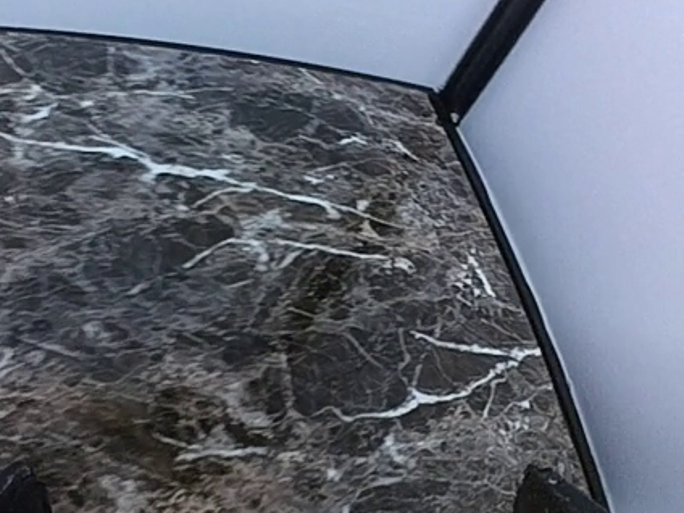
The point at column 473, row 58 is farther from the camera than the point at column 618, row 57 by 0.139 m.
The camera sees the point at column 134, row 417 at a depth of 0.263 m.
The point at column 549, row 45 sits 0.501 m from the camera.
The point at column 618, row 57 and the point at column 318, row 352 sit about 0.360 m from each other.
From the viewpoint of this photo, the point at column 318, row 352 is 0.332 m away.
